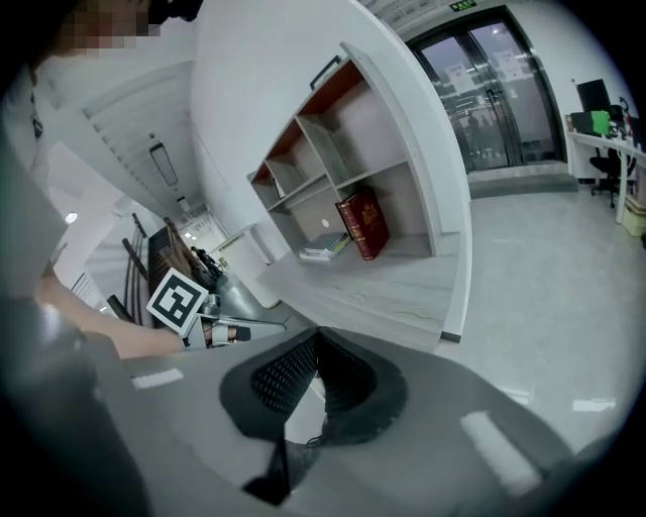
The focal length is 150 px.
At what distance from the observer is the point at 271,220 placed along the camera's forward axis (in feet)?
4.490

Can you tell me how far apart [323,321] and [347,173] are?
52.0cm

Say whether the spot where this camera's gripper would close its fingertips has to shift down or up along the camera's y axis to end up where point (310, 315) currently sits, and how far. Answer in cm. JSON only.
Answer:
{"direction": "down", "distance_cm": 13.7}

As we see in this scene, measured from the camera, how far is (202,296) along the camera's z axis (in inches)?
6.62

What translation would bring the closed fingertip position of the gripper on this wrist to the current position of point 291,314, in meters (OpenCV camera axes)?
(-0.240, 0.463, 1.133)

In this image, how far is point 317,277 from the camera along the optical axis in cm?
63.4

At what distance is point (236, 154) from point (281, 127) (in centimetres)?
70.7

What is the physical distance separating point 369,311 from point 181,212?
19.914ft

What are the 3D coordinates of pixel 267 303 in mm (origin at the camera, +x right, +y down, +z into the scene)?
(-520, 490, 1436)

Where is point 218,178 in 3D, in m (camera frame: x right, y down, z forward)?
(-1.402, -1.053, 1.746)

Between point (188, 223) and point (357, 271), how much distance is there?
5.974 meters

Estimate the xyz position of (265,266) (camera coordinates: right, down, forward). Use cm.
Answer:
(-54.0, 11.7, 146.6)

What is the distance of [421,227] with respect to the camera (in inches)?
19.57

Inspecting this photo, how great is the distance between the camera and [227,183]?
5.249 ft

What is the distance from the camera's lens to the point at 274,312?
139.8 cm

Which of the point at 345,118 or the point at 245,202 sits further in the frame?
the point at 245,202

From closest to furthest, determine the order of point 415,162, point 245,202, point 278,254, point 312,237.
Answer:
point 415,162 < point 312,237 < point 245,202 < point 278,254

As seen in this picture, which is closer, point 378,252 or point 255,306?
point 378,252

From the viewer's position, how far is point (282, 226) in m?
1.041

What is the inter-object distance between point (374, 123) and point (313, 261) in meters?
0.646

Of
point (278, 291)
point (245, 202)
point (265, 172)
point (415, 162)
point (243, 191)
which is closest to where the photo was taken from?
point (415, 162)

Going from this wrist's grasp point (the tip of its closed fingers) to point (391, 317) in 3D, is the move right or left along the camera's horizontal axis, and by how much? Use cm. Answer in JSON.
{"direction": "right", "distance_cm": 16.8}

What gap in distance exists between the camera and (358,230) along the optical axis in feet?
1.630

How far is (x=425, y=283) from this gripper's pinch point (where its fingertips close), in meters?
0.356

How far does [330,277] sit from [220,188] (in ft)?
7.568

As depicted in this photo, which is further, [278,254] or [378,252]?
[278,254]

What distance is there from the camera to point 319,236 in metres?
0.960
